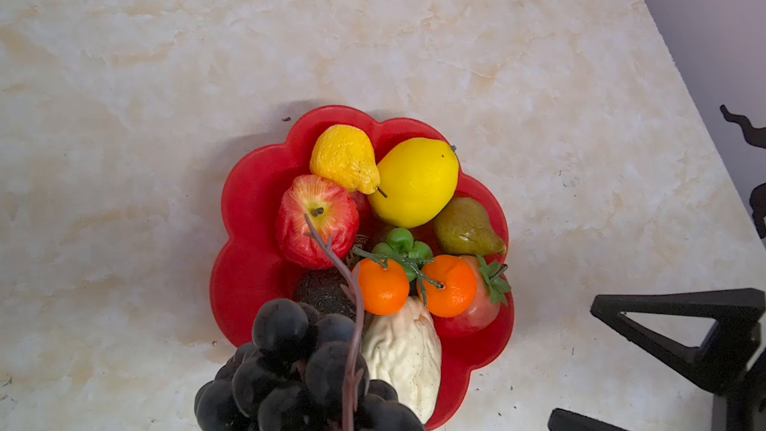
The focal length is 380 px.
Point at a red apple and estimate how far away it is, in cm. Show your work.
Location: (317, 199)
Edges: (278, 212), (356, 234)
Size in the image = √((356 - 278)² + (234 - 212)²) = 81 px
Actual size ≈ 6.1 cm
Distance from the camera = focal length · actual size / size in the image = 380 · 6.1 / 81 = 28.6 cm
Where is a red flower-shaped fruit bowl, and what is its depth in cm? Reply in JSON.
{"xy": [253, 277], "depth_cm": 29.8}
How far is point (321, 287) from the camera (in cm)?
28.3
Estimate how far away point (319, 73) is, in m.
0.398
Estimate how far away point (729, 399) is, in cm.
21.8
